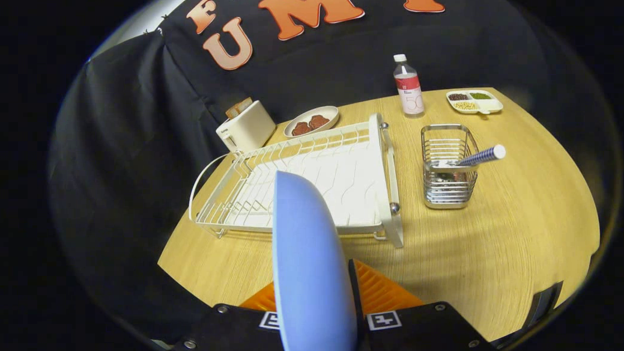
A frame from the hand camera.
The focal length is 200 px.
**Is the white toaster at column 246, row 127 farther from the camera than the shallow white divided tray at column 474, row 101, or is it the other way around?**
the white toaster

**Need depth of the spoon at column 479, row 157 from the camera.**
roughly 127 mm

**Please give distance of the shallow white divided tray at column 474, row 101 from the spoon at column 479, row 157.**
roughly 391 mm

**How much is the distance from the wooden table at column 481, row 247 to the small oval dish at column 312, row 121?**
roughly 590 mm

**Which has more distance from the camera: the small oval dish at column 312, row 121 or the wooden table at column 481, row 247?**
the small oval dish

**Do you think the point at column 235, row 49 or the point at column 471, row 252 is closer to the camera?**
the point at column 471, row 252

